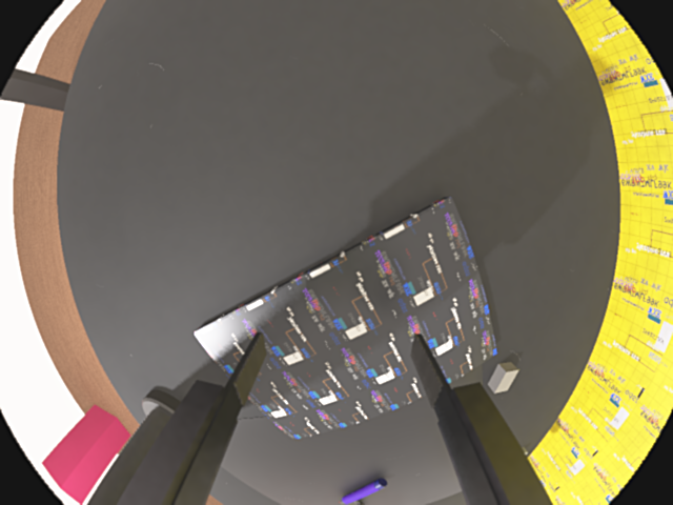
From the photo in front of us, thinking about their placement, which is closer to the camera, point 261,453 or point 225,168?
point 225,168

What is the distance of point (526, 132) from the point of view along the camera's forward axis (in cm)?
13.1

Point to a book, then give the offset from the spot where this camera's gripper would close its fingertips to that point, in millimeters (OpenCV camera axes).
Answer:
(362, 325), offset (16, -3, 29)

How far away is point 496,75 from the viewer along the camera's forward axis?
4.76 inches

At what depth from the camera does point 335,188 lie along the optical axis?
0.144 m

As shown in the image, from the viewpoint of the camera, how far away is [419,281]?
0.145 m

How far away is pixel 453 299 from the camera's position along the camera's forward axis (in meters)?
0.148

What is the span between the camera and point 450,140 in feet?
0.445

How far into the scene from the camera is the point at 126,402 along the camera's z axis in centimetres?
20.1

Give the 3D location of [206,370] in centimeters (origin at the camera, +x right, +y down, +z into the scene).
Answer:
(-12.3, 11.2, 17.5)

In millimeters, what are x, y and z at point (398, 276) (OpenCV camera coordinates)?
(40, 15, 144)

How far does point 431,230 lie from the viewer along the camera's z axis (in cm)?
13.8

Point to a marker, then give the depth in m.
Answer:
[364, 491], 0.212 m

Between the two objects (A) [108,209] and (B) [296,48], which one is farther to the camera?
(A) [108,209]

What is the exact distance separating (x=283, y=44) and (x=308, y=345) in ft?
0.742

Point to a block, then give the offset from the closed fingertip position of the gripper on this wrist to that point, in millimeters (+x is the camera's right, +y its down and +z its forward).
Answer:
(503, 377), offset (163, 70, 40)

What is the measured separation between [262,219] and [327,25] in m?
0.162

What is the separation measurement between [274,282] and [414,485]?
42.5 centimetres

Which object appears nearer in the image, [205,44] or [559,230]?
[205,44]

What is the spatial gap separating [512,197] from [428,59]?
126 mm
